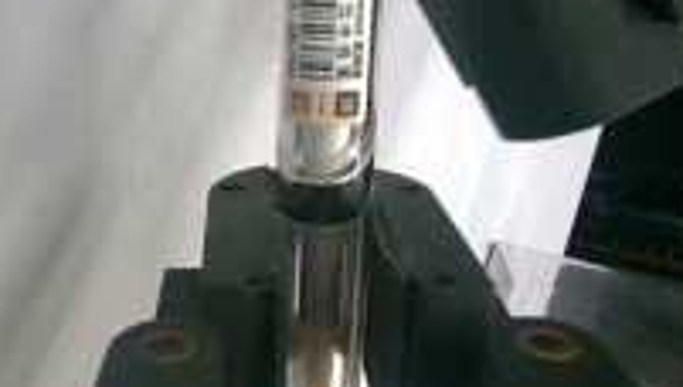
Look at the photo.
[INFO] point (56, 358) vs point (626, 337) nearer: Point (56, 358)
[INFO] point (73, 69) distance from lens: 110 millimeters
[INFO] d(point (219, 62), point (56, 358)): 63 millimeters
